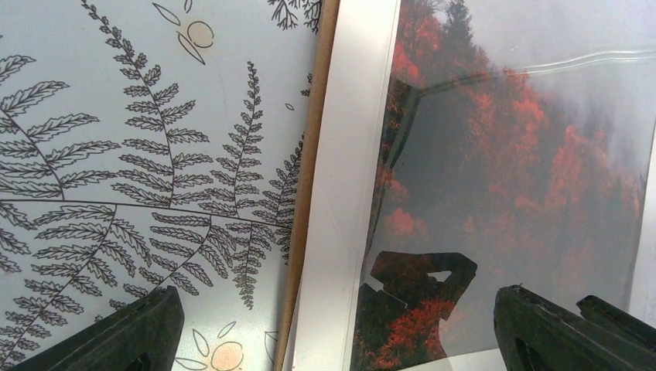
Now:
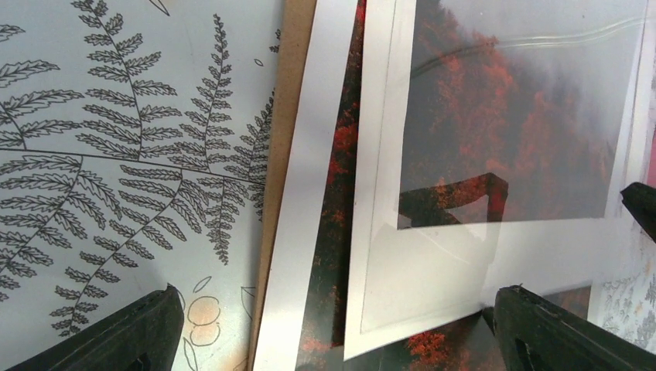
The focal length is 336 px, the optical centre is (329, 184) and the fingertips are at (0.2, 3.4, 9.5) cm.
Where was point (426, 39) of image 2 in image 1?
[457, 77]
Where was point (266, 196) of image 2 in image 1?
[292, 240]
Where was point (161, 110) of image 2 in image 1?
[193, 158]
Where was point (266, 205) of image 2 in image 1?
[292, 249]
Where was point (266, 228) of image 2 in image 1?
[291, 272]
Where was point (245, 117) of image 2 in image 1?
[275, 161]
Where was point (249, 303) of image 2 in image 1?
[272, 348]
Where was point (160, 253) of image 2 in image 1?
[187, 300]
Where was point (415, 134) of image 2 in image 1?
[443, 173]
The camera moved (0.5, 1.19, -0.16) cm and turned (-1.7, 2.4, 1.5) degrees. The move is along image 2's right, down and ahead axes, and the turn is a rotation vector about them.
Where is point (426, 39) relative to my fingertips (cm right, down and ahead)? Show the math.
Match in image 1: (457, 77)
Lens distortion: small
Corrected for the turn = (457, 77) rotated by (1.7, -2.4, -1.5) degrees = (439, 64)
Disparity in y = 64 - 39 = 25 px
Pixels from centre = 64 - 184 = -120 px
Depth = (focal length * move down - pixels from centre * move ahead) / disparity = (336 * 1.19 - (-120) * (-0.16)) / 25 = (399.84 - 19.2) / 25 = 380.64 / 25 = 15.2 cm
Right of the camera = (x - centre x) * depth / focal length = (426 - 329) * 15.2 / 336 = 4.4 cm
Down from the camera = (y - centre y) * depth / focal length = (39 - 184) * 15.2 / 336 = -6.6 cm
From the fingertips = (right, down, depth) - fingertips = (4.4, -6.6, 15.2) - (0.2, 3.4, 9.5) = (4.2, -10.0, 5.7) cm
Between the fingers? no
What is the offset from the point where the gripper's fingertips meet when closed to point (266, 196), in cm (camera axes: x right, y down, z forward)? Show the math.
Match in image 1: (292, 240)
Lens distortion: small
Corrected for the turn = (292, 240) rotated by (1.7, -2.4, -1.5) degrees = (279, 231)
Disparity in y = 231 - 196 = 35 px
Pixels from centre = 231 - 184 = 47 px
Depth = (focal length * move down - pixels from centre * move ahead) / disparity = (336 * 1.19 - 47 * (-0.16)) / 35 = (399.84 - (-7.52)) / 35 = 407.36 / 35 = 11.6 cm
Right of the camera = (x - centre x) * depth / focal length = (266 - 329) * 11.6 / 336 = -2.2 cm
Down from the camera = (y - centre y) * depth / focal length = (196 - 184) * 11.6 / 336 = 0.4 cm
From the fingertips = (right, down, depth) - fingertips = (-2.2, 0.4, 11.6) - (0.2, 3.4, 9.5) = (-2.4, -3.0, 2.1) cm
Between the fingers? no
